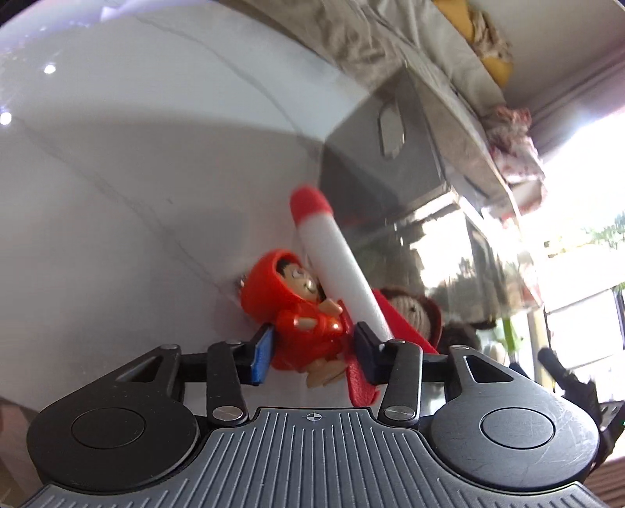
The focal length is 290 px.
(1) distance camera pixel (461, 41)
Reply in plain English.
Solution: The range from the camera to pixel (461, 41) is 107.8 centimetres.
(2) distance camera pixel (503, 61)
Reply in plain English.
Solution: The range from the camera to pixel (503, 61) is 115.9 centimetres.
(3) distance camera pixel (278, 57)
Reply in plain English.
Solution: The range from the camera to pixel (278, 57) is 41.4 centimetres.
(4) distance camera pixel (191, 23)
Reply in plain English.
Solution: The range from the camera to pixel (191, 23) is 31.3 centimetres.
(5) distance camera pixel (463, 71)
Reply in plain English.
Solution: The range from the camera to pixel (463, 71) is 122.1 centimetres.
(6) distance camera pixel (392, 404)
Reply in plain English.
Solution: The range from the camera to pixel (392, 404) is 6.9 centimetres.
